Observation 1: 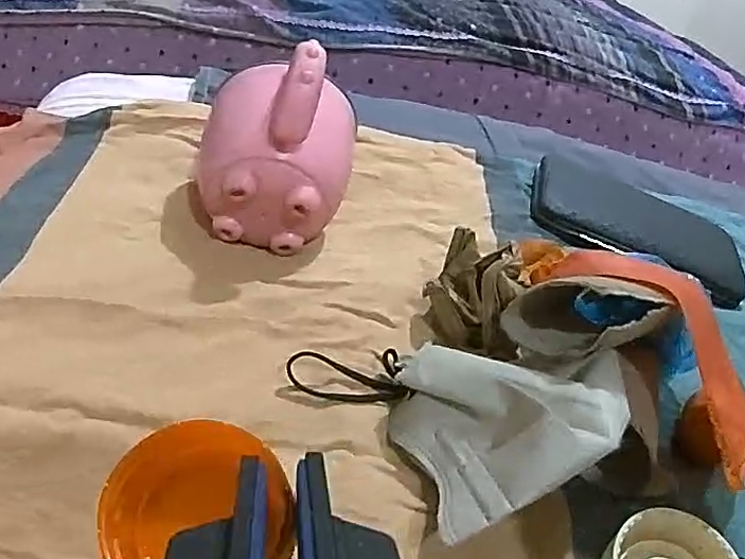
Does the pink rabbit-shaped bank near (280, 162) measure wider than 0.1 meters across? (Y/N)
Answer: N
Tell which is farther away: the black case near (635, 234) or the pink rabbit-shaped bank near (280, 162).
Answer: The black case
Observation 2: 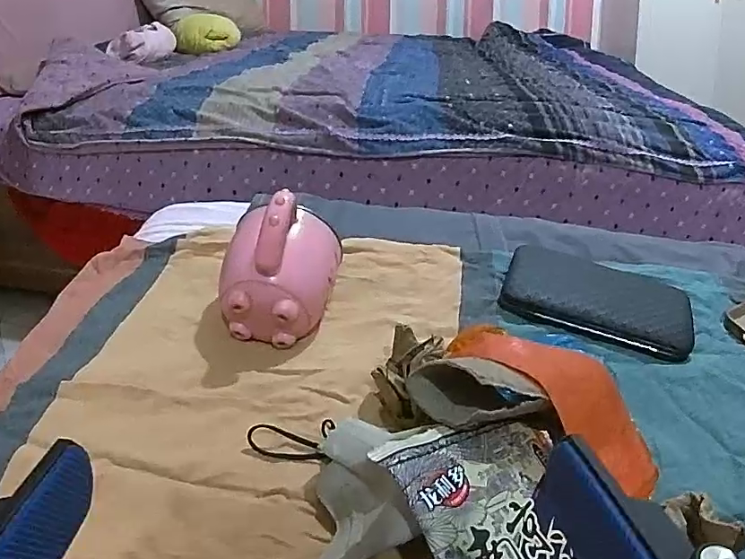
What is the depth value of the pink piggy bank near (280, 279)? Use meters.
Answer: 0.329 meters
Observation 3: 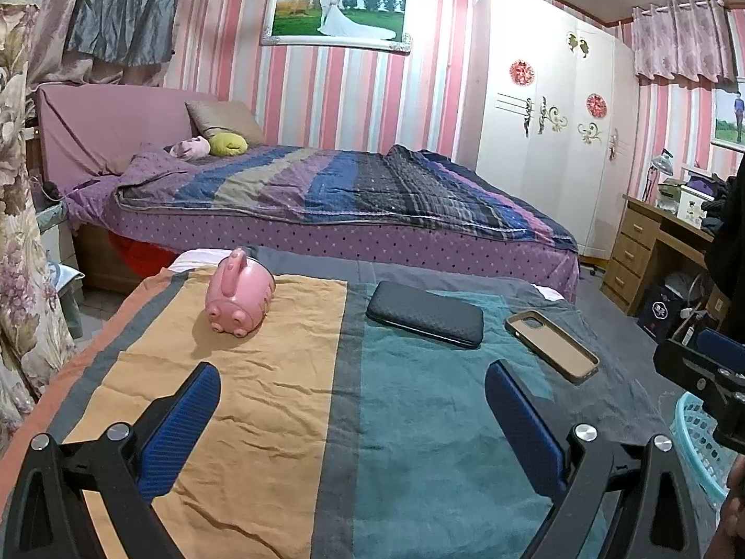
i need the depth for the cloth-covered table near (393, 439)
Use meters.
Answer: 0.255 meters
